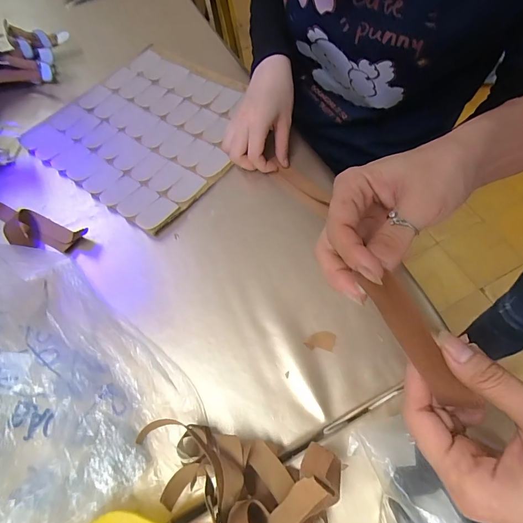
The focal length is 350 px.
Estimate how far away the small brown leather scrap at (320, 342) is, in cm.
35.8
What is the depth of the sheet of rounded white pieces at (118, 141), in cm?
51.2
